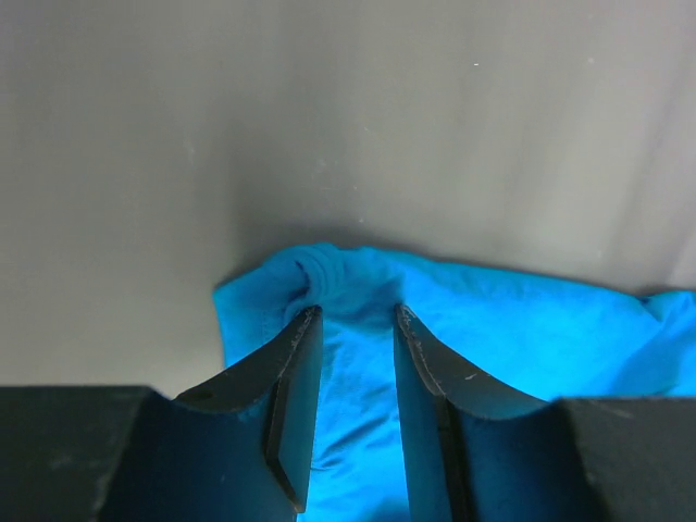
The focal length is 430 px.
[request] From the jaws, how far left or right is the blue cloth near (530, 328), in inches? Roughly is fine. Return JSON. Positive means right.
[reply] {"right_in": 3}
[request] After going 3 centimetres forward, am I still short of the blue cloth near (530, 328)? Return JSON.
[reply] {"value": false}
